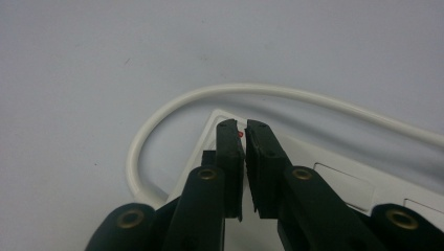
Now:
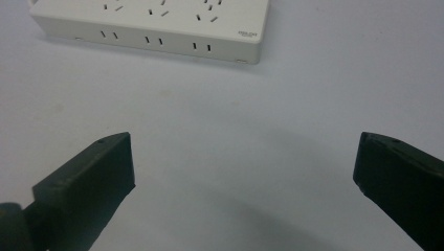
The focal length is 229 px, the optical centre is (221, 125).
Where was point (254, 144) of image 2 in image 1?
out of view
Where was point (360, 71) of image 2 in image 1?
out of view
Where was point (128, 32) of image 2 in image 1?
out of view
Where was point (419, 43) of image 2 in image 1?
out of view
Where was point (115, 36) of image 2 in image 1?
out of view
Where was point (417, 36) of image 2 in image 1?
out of view
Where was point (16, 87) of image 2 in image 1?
out of view
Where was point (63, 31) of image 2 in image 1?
out of view
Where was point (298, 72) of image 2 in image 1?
out of view
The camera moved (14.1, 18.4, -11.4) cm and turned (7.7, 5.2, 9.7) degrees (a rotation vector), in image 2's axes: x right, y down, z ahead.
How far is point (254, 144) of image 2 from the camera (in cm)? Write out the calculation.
Same point in image 1: out of view, so can't triangulate
Depth ≈ 16.4 cm
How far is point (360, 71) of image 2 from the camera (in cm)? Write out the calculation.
Same point in image 1: out of view, so can't triangulate
Depth ≈ 19.1 cm
